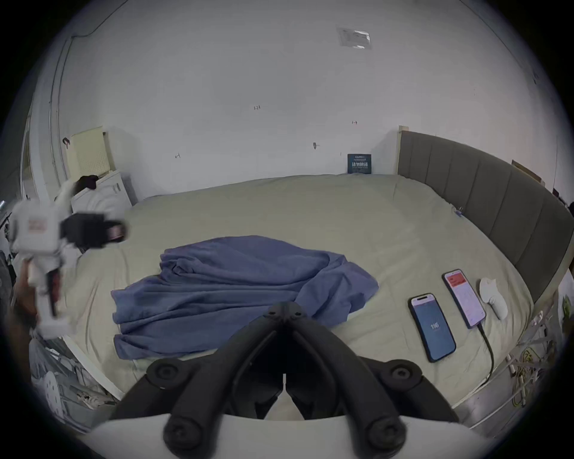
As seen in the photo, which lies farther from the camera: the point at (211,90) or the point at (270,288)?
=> the point at (211,90)
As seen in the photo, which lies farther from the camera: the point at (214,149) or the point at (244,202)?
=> the point at (214,149)
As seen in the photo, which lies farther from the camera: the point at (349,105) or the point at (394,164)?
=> the point at (394,164)
